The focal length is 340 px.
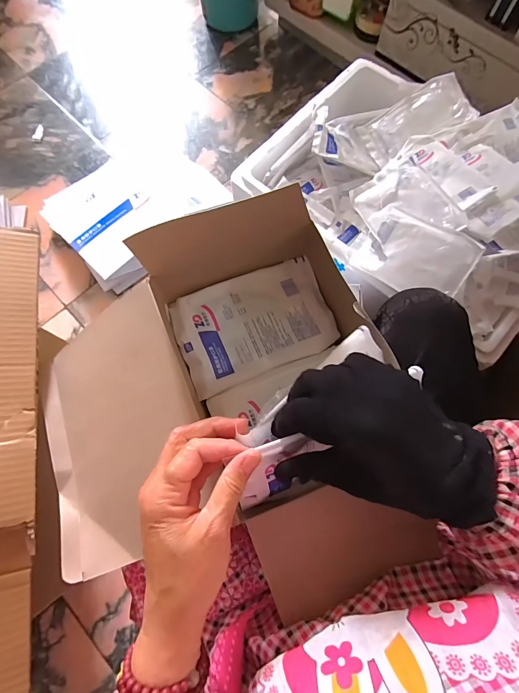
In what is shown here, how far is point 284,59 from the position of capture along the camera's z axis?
113.3 centimetres

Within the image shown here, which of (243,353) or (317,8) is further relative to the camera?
(317,8)

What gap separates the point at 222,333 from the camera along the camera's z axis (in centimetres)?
42.0

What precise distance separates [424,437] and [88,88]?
1.433 meters

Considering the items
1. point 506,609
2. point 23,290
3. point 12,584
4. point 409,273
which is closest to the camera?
point 506,609

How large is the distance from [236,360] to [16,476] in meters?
0.267

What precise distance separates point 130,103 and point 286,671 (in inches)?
55.15

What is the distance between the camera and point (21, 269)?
43.8 cm

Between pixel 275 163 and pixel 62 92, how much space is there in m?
0.925

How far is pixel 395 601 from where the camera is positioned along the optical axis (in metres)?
0.279

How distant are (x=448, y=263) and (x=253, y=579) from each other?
51.8 centimetres

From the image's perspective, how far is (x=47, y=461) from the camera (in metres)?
0.391

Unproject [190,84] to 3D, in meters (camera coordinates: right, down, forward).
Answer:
(-0.227, -0.862, 1.131)

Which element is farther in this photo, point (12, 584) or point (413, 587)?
point (12, 584)

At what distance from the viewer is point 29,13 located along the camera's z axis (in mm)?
1193

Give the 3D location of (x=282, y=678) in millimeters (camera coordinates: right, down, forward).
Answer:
(15, 219, 227)

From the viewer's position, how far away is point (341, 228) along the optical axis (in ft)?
2.280

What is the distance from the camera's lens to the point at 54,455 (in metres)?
0.396

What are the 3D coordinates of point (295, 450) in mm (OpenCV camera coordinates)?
(30, 85, 281)

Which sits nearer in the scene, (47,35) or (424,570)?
(424,570)

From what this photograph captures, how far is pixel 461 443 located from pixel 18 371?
17.88 inches

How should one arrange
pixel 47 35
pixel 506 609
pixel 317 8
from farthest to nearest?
pixel 47 35, pixel 317 8, pixel 506 609

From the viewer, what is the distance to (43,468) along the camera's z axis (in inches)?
15.16
